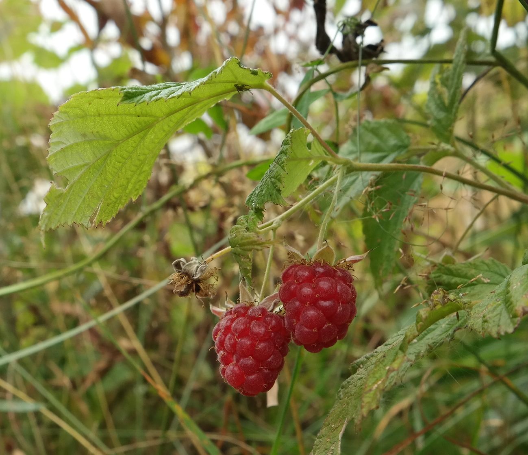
(1) Measured side to side, is the red raspberry fruit @ (318, 303) larger than 0.04 m?
Solution: No
(2) camera to the hairy stem @ (330, 210) distance pls
Use a full sentence.
Solution: The hairy stem @ (330, 210) is at a depth of 0.150 m.
